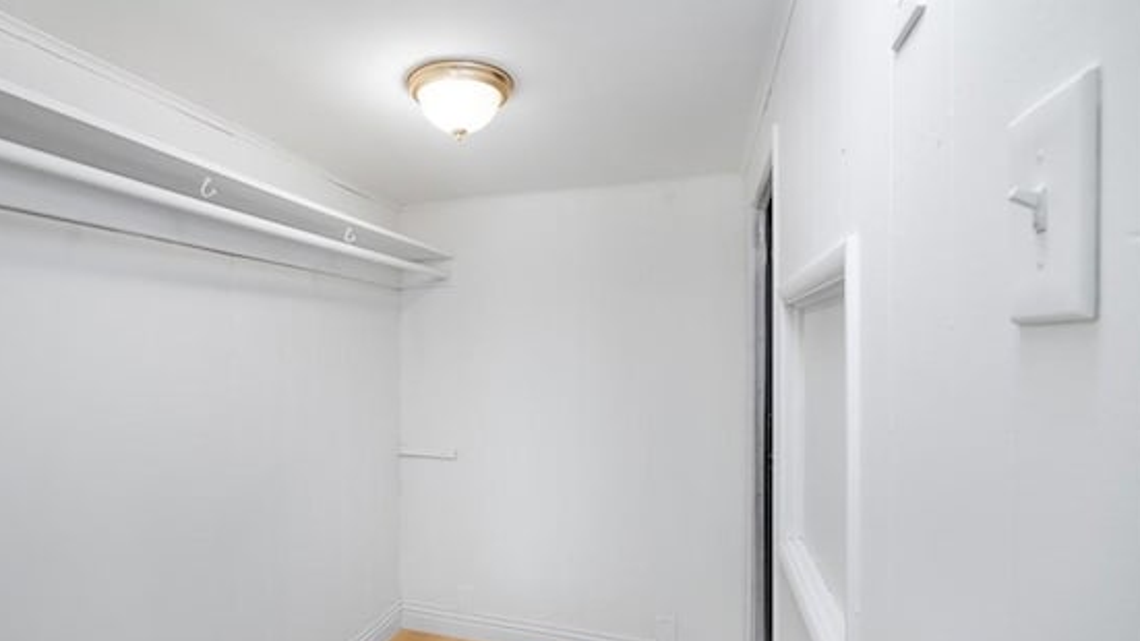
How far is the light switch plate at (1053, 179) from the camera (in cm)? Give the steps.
Endpoints: (1058, 86), (1056, 324)
Physical span ≈ 13.7 cm
Span in the image = √((1058 - 1056)² + (324 - 86)²) = 238 px
Focal length ≈ 590 px
Depth = focal length × physical span / span in the image = 590 × 13.7 / 238 = 34.0 cm
